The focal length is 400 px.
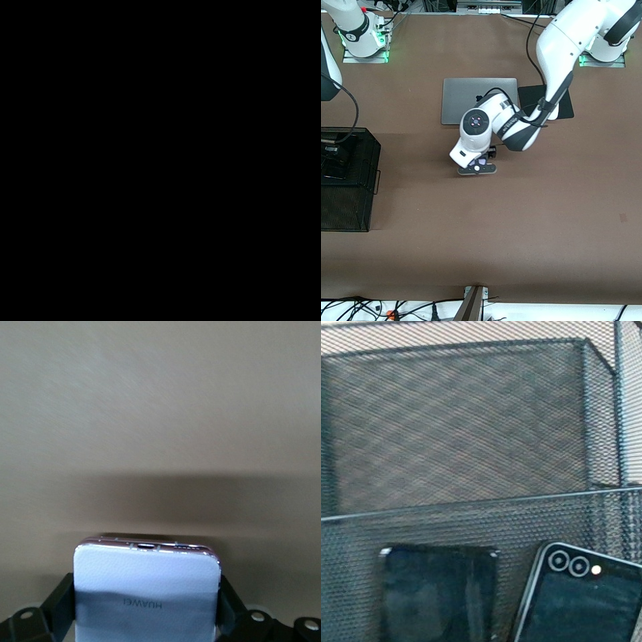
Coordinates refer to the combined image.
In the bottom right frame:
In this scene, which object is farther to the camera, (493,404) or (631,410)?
(493,404)

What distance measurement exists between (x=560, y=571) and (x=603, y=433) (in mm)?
167

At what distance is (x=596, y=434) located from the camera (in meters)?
0.383

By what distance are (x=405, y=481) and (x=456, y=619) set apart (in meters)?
0.160

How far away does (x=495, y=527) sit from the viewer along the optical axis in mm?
251

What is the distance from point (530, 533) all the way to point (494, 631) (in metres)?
0.066

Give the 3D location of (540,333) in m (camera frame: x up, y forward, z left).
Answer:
(0.126, 0.365, -0.049)

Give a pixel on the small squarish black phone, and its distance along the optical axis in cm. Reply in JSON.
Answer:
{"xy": [583, 614], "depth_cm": 24.4}

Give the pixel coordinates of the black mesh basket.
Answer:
(483, 506)

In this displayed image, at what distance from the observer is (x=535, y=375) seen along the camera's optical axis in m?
0.385

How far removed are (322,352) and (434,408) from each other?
10.7cm

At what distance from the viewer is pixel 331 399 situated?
0.351 m

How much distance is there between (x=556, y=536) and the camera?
256 millimetres

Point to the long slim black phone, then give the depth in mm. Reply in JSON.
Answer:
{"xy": [436, 630], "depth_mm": 236}

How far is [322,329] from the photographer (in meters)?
0.287

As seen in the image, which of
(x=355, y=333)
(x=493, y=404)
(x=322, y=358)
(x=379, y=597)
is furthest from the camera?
(x=493, y=404)

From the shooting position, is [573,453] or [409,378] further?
[573,453]

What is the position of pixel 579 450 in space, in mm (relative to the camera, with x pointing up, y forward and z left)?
(28, 392, -90)

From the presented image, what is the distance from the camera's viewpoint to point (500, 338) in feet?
1.233

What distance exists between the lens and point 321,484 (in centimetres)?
30.7
